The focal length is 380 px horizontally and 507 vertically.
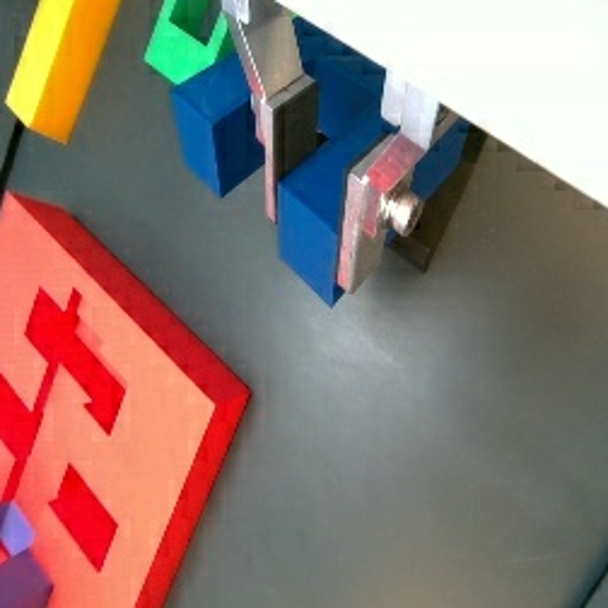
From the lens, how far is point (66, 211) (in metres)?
0.351

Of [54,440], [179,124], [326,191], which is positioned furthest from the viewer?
[54,440]

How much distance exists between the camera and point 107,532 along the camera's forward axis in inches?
11.39

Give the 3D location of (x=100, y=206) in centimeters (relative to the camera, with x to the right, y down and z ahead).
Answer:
(-18.5, -6.7, 33.9)

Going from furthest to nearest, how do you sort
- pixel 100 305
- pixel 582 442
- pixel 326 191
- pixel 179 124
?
pixel 100 305, pixel 582 442, pixel 179 124, pixel 326 191

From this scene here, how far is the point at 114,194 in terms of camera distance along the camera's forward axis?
0.333m

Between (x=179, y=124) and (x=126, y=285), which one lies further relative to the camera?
(x=126, y=285)

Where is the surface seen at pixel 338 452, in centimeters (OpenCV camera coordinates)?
(2.4, 7.8, 26.3)

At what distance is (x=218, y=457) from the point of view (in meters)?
0.277

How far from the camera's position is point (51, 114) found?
0.331 metres

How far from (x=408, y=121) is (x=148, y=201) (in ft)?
0.881

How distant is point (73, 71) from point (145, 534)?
0.985ft

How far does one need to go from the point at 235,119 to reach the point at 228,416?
14.9 centimetres

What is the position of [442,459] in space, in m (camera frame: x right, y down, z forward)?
(0.089, 0.075, 0.242)

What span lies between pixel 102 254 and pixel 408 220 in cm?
28.7

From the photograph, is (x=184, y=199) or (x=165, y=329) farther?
(x=184, y=199)

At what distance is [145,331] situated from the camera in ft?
0.836

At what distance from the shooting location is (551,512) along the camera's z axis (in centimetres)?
22.2

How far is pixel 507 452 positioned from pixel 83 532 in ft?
0.994

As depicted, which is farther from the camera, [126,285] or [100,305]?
[126,285]

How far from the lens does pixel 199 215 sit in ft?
0.999

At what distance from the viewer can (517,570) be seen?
0.227 meters

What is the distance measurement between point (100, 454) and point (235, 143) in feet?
0.639
